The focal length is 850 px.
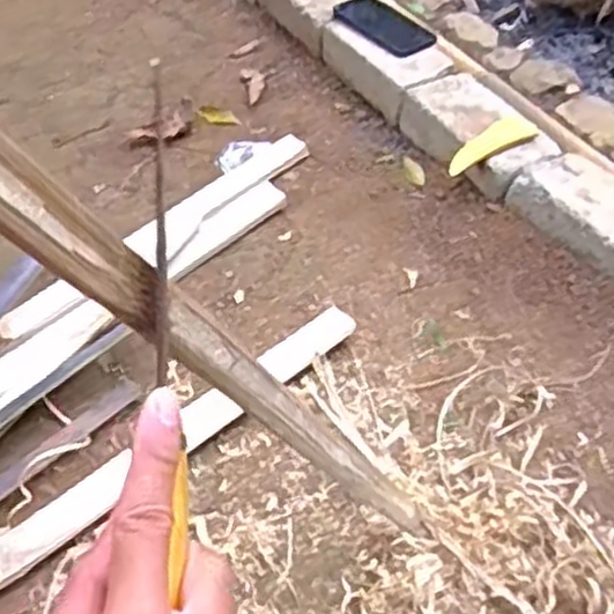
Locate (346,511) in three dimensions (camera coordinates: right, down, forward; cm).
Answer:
(3.4, 18.2, 77.4)

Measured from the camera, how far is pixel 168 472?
0.282 metres

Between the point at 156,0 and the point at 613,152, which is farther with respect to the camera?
the point at 156,0

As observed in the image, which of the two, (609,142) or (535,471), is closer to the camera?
(535,471)

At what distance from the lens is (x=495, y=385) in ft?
2.808

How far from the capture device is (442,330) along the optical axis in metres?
0.935

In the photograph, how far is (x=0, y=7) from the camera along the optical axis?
141.2 centimetres

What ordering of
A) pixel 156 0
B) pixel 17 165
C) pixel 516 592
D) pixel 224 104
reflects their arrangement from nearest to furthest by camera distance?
1. pixel 17 165
2. pixel 516 592
3. pixel 224 104
4. pixel 156 0

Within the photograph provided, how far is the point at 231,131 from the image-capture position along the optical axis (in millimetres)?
1196

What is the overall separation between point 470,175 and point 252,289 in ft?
1.019

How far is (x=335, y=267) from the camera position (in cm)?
101.5

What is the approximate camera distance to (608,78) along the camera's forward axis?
141.3cm

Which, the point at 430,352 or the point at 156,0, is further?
the point at 156,0

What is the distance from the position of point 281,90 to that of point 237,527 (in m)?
0.736

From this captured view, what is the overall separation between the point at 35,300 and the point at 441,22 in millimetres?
783

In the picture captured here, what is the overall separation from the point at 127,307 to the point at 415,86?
36.89 inches

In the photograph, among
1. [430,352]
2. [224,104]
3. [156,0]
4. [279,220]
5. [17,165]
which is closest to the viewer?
[17,165]

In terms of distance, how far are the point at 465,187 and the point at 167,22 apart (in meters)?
0.649

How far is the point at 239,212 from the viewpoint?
1.066 m

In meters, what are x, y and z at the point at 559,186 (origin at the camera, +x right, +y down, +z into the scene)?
(0.295, -0.142, 1.004)

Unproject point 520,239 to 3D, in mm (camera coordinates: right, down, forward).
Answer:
(253, -81, 1019)

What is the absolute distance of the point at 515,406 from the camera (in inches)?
33.00

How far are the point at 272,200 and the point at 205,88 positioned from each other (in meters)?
0.290
